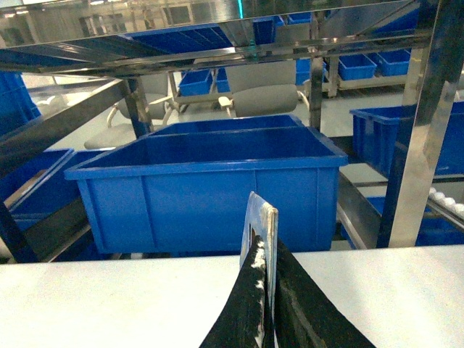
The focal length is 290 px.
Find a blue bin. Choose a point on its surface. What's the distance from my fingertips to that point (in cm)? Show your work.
Where the fingertips would meet: pixel (266, 246), depth ≈ 10.0 cm
Blue bin: pixel (163, 193), depth ≈ 50.1 cm
Forward = object depth - fingertip depth = 50.1 - 10.0 = 40.1 cm
Right of the fingertips ≈ -14.1 cm
Down from the fingertips ≈ 0.1 cm
Distance = √(forward² + right² + down²) = √(40.1² + (-14.1)² + 0.1²) = 42.5 cm
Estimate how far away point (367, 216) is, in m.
0.555
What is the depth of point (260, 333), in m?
0.066
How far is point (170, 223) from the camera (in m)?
0.522
